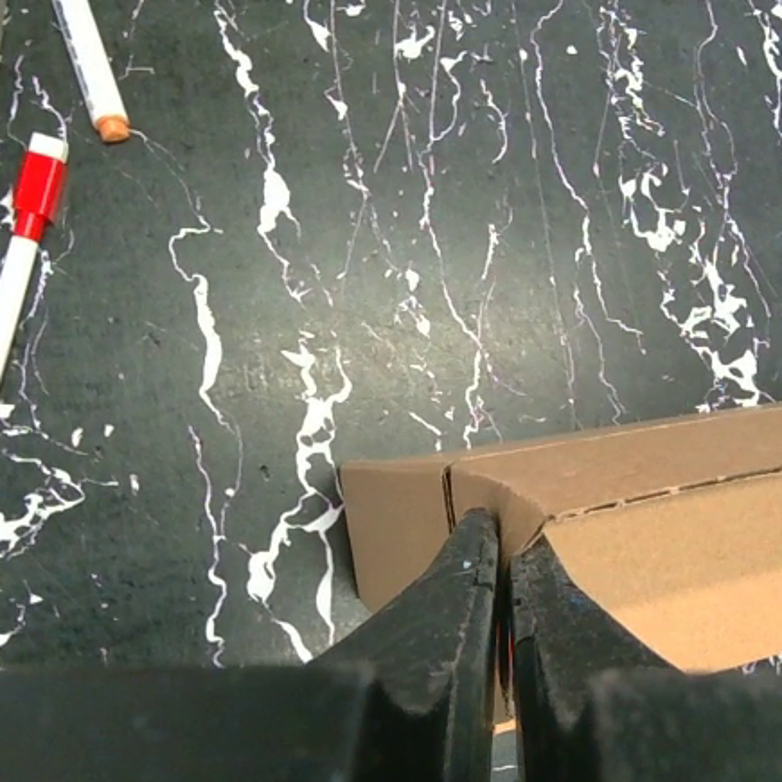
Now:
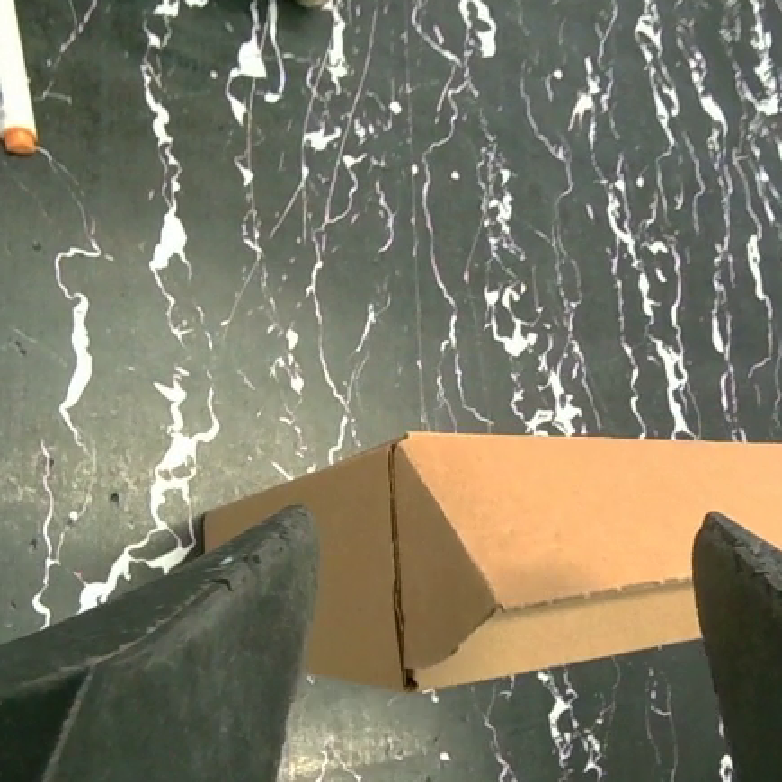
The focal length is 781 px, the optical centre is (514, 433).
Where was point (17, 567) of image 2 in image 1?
[189, 546]
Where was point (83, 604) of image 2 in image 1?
[252, 573]
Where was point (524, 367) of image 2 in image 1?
[673, 262]
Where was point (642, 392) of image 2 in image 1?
out of view
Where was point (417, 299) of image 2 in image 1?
[543, 207]
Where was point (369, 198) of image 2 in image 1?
[475, 102]
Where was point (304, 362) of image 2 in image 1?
[428, 301]
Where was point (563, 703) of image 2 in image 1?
hidden
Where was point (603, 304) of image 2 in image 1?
[765, 168]
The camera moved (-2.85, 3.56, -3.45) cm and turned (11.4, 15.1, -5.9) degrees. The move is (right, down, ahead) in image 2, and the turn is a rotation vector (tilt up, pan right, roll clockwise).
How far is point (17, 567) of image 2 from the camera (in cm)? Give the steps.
Same point in image 1: (189, 546)
Lens distortion: small
Corrected for the turn = (189, 546) rotated by (-11.4, -15.1, 5.9) degrees = (-139, 692)
Shift in x = -139 - 17 = -156 px
Pixels from centre = -139 - 514 = -653 px
Depth = (focal length * move right - pixels from centre * move ahead) / shift = (781 * (-2.85) - (-653) * (-3.45)) / (-156) = (-2225.85 - 2252.85) / (-156) = -4478.7 / (-156) = 28.7 cm
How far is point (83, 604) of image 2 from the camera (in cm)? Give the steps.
Same point in image 1: (252, 573)
Lens distortion: small
Corrected for the turn = (252, 573) rotated by (-11.4, -15.1, 5.9) degrees = (-58, 730)
Shift in x = -58 - 83 = -141 px
Pixels from centre = -58 - 514 = -572 px
Depth = (focal length * move right - pixels from centre * move ahead) / shift = (781 * (-2.85) - (-572) * (-3.45)) / (-141) = (-2225.85 - 1973.4) / (-141) = -4199.25 / (-141) = 29.8 cm
